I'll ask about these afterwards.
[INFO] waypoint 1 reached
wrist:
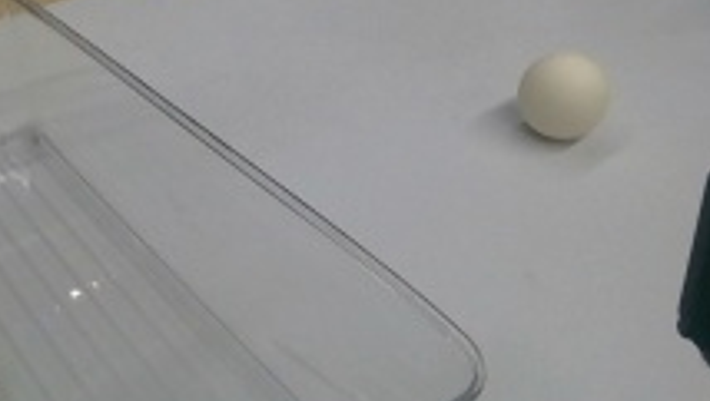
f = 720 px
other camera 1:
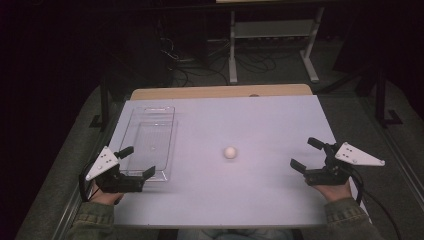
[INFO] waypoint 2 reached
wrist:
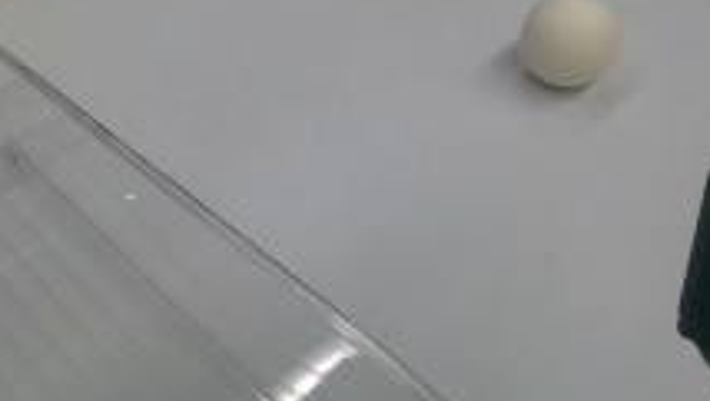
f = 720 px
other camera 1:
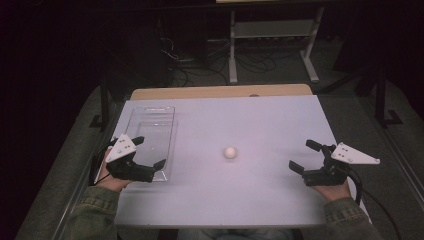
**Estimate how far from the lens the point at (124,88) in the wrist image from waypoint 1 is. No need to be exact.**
Along the camera's viewing axis, the point at (124,88) in the wrist image from waypoint 1 is 233 mm out.

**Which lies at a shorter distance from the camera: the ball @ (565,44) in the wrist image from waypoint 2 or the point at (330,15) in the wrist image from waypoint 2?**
Comparing how far the ball @ (565,44) in the wrist image from waypoint 2 and the point at (330,15) in the wrist image from waypoint 2 are from the camera, the nearer is the ball @ (565,44) in the wrist image from waypoint 2.

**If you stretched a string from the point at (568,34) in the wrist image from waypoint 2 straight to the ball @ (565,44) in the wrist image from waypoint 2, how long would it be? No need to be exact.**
The point at (568,34) in the wrist image from waypoint 2 and the ball @ (565,44) in the wrist image from waypoint 2 sit about 4 mm from each other.

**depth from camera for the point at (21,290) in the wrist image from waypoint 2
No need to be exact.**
The scene depth at the point at (21,290) in the wrist image from waypoint 2 is 263 mm.

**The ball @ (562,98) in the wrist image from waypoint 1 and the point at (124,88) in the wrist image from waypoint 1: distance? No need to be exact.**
The direct distance between the ball @ (562,98) in the wrist image from waypoint 1 and the point at (124,88) in the wrist image from waypoint 1 works out to 195 mm.

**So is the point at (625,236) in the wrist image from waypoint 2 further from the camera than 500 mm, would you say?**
No

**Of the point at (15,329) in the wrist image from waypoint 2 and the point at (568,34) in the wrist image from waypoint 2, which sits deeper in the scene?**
As for the point at (15,329) in the wrist image from waypoint 2 and the point at (568,34) in the wrist image from waypoint 2, the farther away is the point at (568,34) in the wrist image from waypoint 2.

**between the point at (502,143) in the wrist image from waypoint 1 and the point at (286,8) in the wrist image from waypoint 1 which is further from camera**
When the point at (502,143) in the wrist image from waypoint 1 and the point at (286,8) in the wrist image from waypoint 1 are compared by camera distance, the farther is the point at (286,8) in the wrist image from waypoint 1.

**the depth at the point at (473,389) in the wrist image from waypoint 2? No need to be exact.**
The estimated depth of the point at (473,389) in the wrist image from waypoint 2 from the camera is 241 mm.

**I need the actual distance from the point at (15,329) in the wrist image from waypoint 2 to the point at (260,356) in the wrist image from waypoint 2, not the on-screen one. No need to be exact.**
In the real scene, the point at (15,329) in the wrist image from waypoint 2 and the point at (260,356) in the wrist image from waypoint 2 are separated by 91 mm, point to point.

